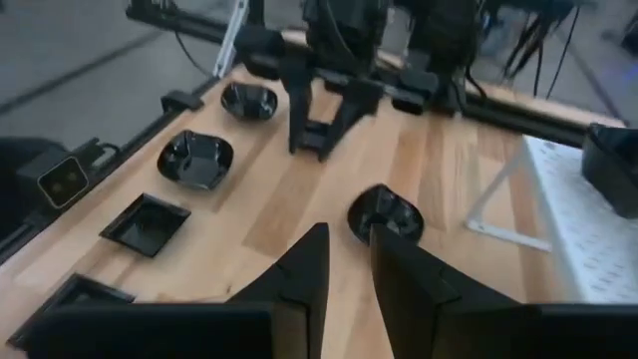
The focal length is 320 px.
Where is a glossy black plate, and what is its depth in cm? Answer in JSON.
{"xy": [380, 207], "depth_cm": 37.4}
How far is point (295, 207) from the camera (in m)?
0.391
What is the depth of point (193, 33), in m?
0.672
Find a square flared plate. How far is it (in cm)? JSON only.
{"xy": [143, 228], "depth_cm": 33.2}
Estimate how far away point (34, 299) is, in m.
0.276
